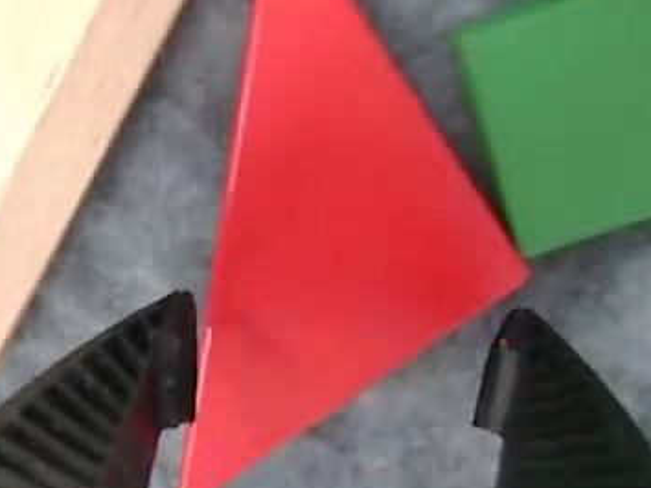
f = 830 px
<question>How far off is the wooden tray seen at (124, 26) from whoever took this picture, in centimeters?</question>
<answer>Looks like 11.0 centimeters.</answer>
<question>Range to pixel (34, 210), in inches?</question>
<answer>I'd estimate 4.8 inches.</answer>
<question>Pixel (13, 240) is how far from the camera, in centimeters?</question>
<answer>Maybe 12.2 centimeters.</answer>
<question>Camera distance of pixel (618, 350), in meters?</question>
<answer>I'd say 0.147 meters.</answer>
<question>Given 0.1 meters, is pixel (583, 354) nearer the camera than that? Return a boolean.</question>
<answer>false</answer>
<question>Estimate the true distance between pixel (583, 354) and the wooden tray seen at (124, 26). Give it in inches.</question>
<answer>About 3.7 inches apart.</answer>
